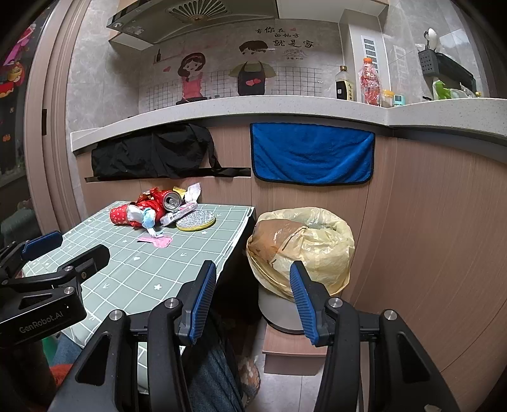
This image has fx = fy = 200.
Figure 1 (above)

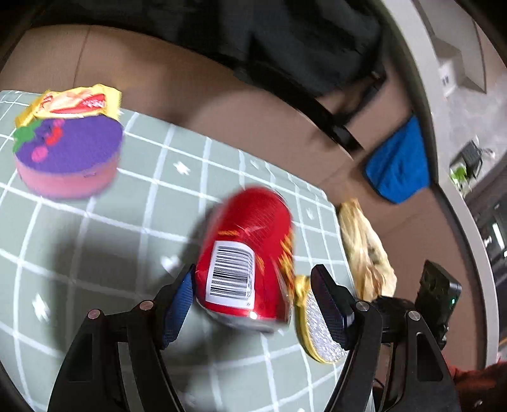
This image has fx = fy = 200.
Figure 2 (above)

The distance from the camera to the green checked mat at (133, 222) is 123 mm.
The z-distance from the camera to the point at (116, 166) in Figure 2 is 116 mm.
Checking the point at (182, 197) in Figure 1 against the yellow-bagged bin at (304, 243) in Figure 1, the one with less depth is the yellow-bagged bin at (304, 243) in Figure 1.
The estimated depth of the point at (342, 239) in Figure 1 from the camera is 371 mm.
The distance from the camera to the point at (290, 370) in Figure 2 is 130 mm.
